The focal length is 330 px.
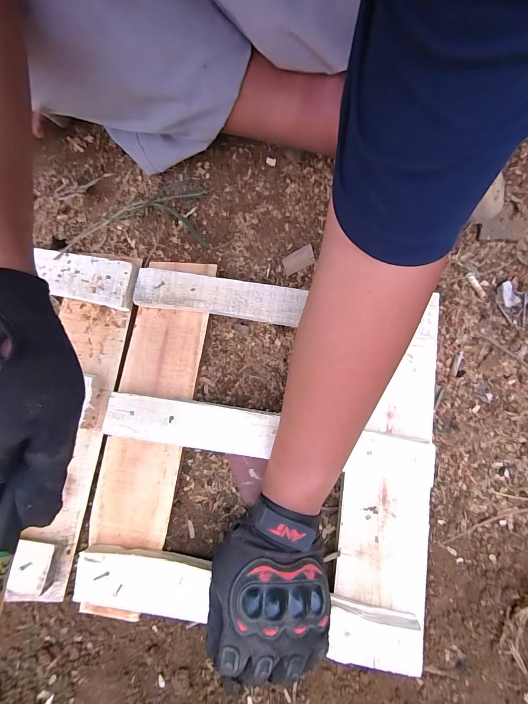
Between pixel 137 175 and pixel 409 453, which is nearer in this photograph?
pixel 409 453

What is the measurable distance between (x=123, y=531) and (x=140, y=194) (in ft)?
1.34

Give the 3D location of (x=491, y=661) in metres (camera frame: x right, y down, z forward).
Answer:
(0.227, 0.309, 0.331)

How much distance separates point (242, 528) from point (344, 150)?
323mm

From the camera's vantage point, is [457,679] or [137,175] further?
[137,175]

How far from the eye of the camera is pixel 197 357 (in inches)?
15.47

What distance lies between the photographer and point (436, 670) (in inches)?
12.99

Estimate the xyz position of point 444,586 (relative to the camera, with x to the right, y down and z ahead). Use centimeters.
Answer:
(19.2, 24.9, 35.1)

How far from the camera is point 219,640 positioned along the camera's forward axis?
11.53 inches

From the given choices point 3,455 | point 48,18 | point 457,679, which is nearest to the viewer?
point 3,455

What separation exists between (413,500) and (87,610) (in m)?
0.36

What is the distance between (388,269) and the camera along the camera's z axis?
233mm

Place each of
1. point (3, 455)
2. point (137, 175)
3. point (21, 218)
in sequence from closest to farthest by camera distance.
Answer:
point (3, 455)
point (21, 218)
point (137, 175)

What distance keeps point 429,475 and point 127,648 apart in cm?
36.1

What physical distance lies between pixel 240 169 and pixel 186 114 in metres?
0.10

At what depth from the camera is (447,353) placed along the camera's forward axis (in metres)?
0.39

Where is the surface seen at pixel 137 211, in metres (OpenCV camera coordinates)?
(-0.163, -0.181, 0.425)

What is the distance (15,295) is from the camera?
0.622 ft

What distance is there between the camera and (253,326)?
1.379ft

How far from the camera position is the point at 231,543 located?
0.31m

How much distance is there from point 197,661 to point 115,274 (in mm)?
428

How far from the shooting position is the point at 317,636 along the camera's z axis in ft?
0.95

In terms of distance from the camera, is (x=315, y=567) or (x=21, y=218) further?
(x=315, y=567)
